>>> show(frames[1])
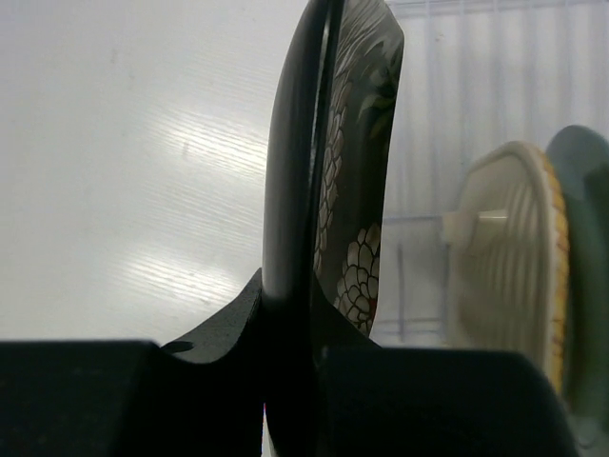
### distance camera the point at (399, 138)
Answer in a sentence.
The point at (399, 138) is at a depth of 13.8 in.

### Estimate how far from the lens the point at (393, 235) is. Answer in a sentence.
From the viewpoint of this photo, the point at (393, 235) is 14.0 in away.

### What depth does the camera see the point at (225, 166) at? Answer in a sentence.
The image puts the point at (225, 166) at a depth of 14.3 in.

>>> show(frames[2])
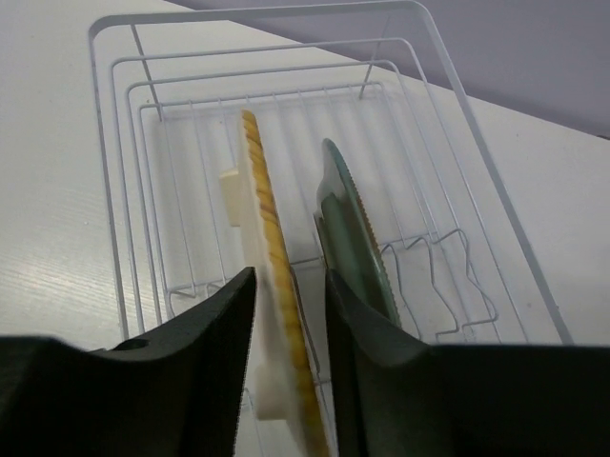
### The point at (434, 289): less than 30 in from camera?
yes

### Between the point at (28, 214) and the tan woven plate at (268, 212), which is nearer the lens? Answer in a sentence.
Of the tan woven plate at (268, 212) and the point at (28, 214), the shallower in depth is the tan woven plate at (268, 212).

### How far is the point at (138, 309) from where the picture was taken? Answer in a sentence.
Seen from the camera, the point at (138, 309) lies at a depth of 13.1 in.

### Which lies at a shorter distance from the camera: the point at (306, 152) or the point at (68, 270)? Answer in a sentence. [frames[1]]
Comparing how far the point at (306, 152) and the point at (68, 270) are from the camera, the nearer is the point at (306, 152).

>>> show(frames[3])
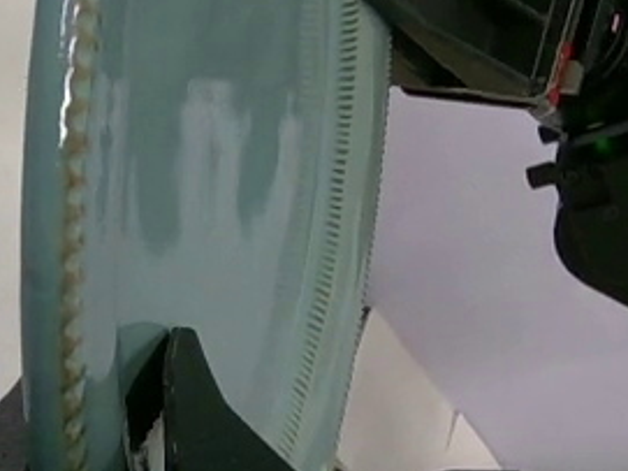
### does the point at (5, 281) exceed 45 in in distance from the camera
no

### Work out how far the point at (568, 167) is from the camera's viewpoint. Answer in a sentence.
The camera depth at the point at (568, 167) is 15.8 in.

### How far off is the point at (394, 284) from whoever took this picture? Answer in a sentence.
Judging by eye, the point at (394, 284) is 31.3 in from the camera.

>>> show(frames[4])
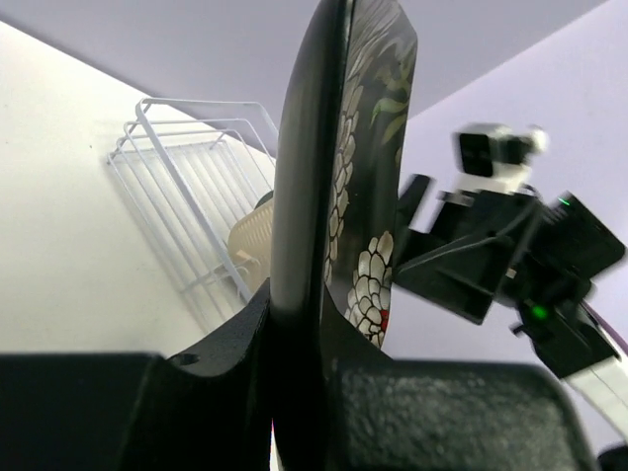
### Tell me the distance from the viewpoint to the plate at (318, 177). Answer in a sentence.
The plate at (318, 177) sits 3.4 in from the camera.

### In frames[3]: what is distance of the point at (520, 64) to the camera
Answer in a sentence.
Looking through the camera, the point at (520, 64) is about 11.4 in away.

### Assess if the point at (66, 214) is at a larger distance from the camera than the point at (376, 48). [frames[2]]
no

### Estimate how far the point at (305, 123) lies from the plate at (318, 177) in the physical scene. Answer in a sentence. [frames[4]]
The distance from the plate at (318, 177) to the point at (305, 123) is 0.5 in.

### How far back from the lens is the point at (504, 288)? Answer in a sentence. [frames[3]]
From the lens, the point at (504, 288) is about 30.5 in away.

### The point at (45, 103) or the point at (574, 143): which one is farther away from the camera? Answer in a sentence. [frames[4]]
Of the point at (45, 103) and the point at (574, 143), the more remote from the camera is the point at (574, 143).

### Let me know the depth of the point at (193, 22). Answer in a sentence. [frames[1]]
The camera's distance to the point at (193, 22) comes out to 14.0 in.

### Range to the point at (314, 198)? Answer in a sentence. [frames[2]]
The estimated depth of the point at (314, 198) from the camera is 15.7 in.

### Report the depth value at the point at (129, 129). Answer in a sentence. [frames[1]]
The point at (129, 129) has a depth from the camera of 14.5 in.

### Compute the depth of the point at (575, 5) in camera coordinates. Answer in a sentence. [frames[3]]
The camera sees the point at (575, 5) at a depth of 11.8 in.

